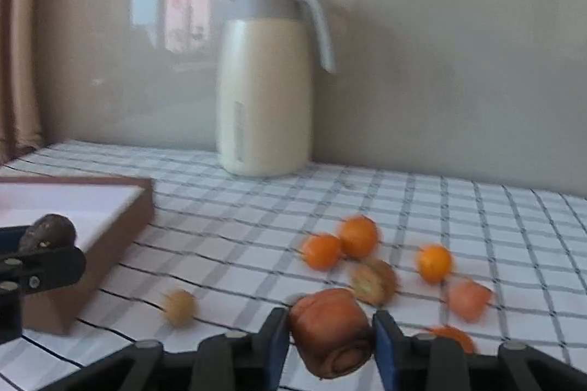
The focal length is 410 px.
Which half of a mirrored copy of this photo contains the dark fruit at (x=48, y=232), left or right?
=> right
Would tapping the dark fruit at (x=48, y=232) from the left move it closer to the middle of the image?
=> yes
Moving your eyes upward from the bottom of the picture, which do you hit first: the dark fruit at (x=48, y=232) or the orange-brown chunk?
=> the orange-brown chunk
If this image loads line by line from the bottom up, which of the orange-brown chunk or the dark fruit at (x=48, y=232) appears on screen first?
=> the orange-brown chunk
